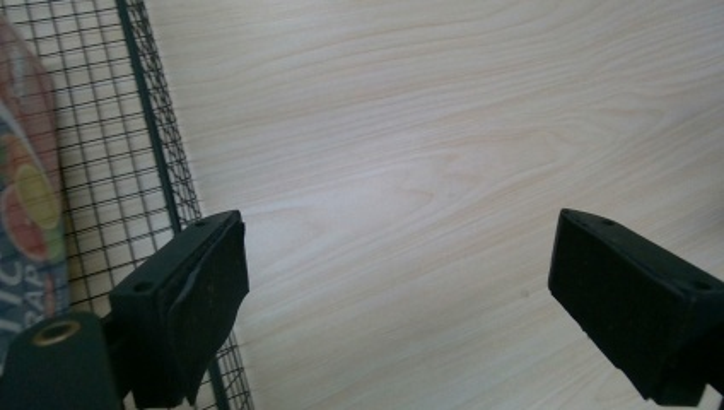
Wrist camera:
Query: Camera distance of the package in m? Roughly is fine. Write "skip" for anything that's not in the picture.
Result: 0.16
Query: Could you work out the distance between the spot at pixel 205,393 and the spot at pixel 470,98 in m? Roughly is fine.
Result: 0.26
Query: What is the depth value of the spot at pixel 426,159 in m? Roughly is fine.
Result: 0.26
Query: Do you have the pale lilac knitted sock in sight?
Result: no
